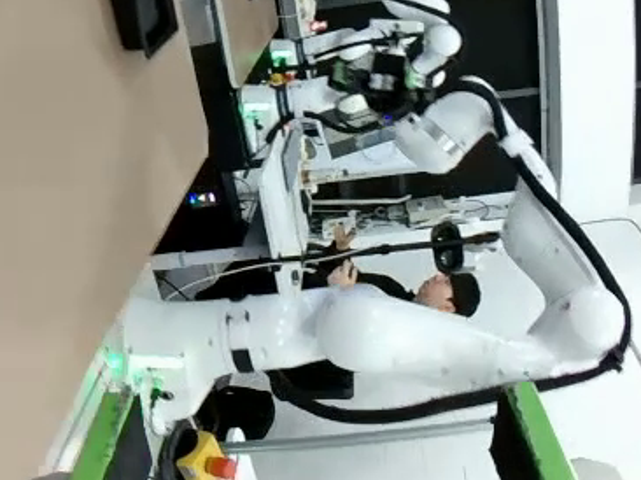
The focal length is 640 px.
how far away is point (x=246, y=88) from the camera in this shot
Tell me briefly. About 1.91 meters from the camera.
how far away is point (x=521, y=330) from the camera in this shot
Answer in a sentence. That's 3.81 meters.
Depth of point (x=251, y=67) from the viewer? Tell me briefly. Depth: 2.00 meters.
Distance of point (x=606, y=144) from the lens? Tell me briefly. Somewhere near 4.56 meters.
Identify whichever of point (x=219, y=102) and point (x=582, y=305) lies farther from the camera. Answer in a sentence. Point (x=219, y=102) is more distant.
